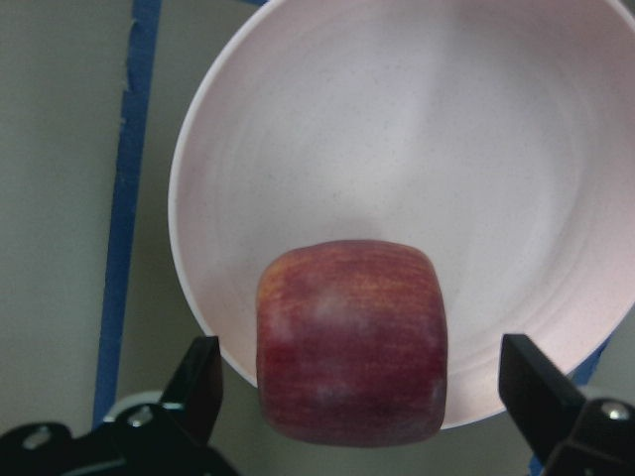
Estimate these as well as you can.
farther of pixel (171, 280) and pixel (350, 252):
pixel (171, 280)
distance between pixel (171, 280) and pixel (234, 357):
4.7 cm
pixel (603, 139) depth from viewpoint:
18.7 cm
